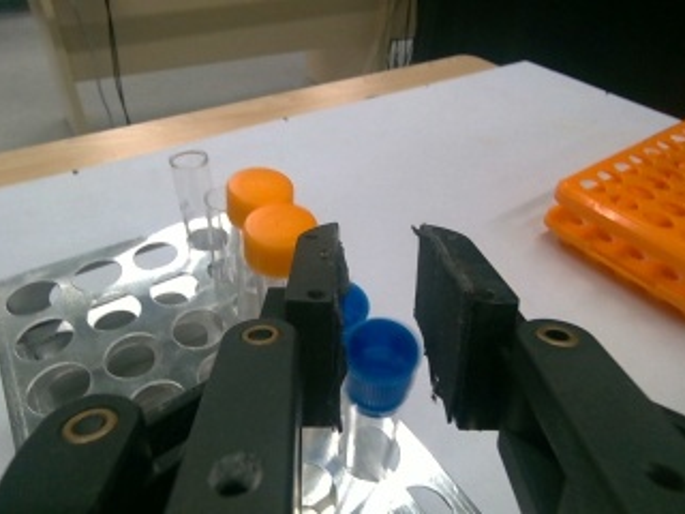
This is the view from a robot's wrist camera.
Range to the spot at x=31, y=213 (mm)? 327 millimetres
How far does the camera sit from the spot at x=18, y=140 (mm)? 1770 millimetres
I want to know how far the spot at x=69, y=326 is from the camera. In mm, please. 163 millimetres
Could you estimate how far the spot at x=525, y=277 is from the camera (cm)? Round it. 31 centimetres
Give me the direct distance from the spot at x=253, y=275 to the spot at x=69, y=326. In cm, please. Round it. 9 centimetres
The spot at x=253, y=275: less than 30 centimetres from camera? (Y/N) Y
